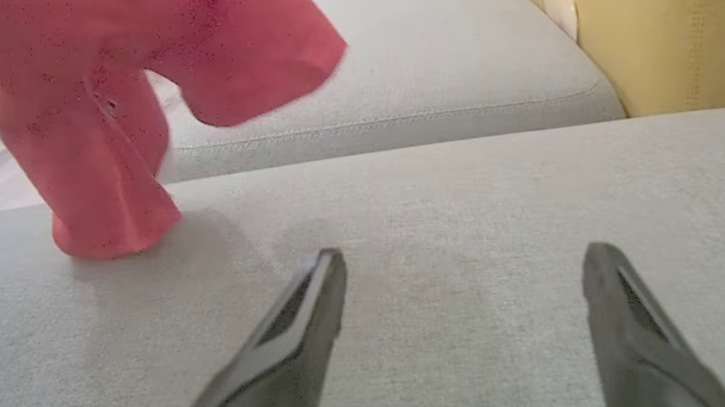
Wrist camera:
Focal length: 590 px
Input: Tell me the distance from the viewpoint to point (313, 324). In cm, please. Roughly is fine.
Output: 9 cm
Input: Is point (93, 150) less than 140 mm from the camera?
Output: no
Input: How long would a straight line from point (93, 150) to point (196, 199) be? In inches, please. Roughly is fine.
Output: 5 in
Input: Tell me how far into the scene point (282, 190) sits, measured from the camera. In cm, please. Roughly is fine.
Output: 42 cm
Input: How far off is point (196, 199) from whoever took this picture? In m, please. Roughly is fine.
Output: 0.43 m
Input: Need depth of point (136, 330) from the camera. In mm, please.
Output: 299 mm
